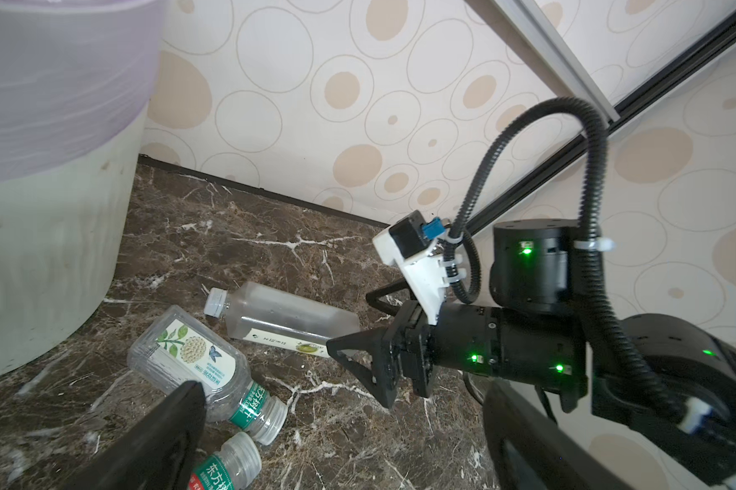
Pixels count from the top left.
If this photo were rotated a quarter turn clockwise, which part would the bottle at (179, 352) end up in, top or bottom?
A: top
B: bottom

A

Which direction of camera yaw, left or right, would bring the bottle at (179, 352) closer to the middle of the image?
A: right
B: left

B

